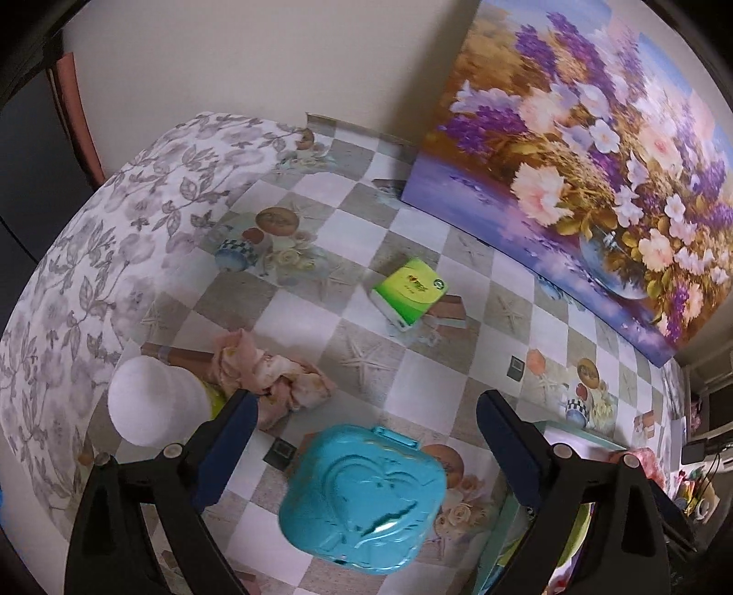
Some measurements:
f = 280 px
[request] In three-dimensional space, how far apart are the green tissue pack at [410, 293] and the teal plastic case at [362, 499] (centimetres)?
[reply] 17.9 centimetres
[request] Roughly how far is pixel [204, 445] from the crumpled pink cloth at [270, 370] in the actual scene (centimetres)?
[reply] 13.1 centimetres
[request] Tell me the distance from the viewpoint to pixel [541, 133]. Give it in centimetres.
[reply] 21.3 centimetres
[request] Say how far pixel [221, 135] is from pixel [276, 268]. Give it in centimetres.
[reply] 31.6 centimetres
[request] I want to know how far pixel [276, 268] is from the camera. Give it in centimetres.
[reply] 27.0 centimetres
[request] what is distance between pixel [583, 404] and pixel [290, 309]
Give it in centimetres.
[reply] 35.9 centimetres
[request] What is the direct line distance between pixel [541, 133] and pixel [304, 350] (centimetres)?
[reply] 33.6 centimetres
[request] Between pixel [290, 309] and the teal plastic case at [362, 499], which is further from where the shot was taken?
[reply] Pixel [290, 309]
